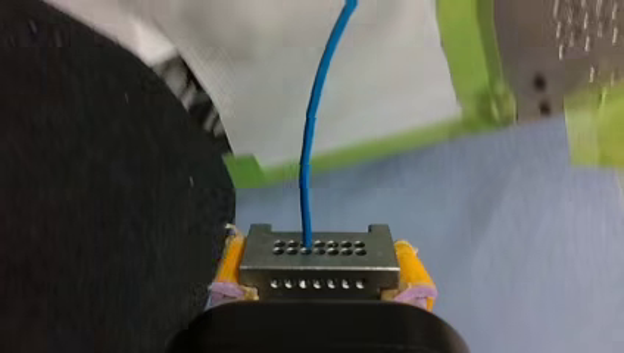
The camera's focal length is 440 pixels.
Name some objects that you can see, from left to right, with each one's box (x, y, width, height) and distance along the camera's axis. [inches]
- black round object: [0, 0, 234, 353], 15.6 in
- white paper sheet: [46, 0, 129, 65], 17.7 in
- white paper sheet: [128, 0, 333, 166], 17.8 in
- green tape: [225, 0, 290, 188], 15.0 in
- perforated metal plate: [494, 0, 130, 121], 15.2 in
- green tape: [565, 84, 59, 84], 16.6 in

